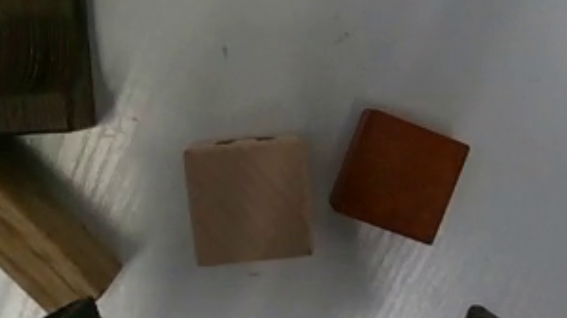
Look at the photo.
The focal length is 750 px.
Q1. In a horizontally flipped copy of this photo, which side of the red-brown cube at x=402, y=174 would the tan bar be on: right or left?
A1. Right.

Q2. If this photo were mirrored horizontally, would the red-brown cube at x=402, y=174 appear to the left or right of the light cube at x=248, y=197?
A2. Left.

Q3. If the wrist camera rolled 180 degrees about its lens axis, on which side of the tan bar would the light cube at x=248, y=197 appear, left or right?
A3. Left.

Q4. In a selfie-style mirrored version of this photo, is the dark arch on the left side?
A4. No.

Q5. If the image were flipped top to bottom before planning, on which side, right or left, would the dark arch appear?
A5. Left.

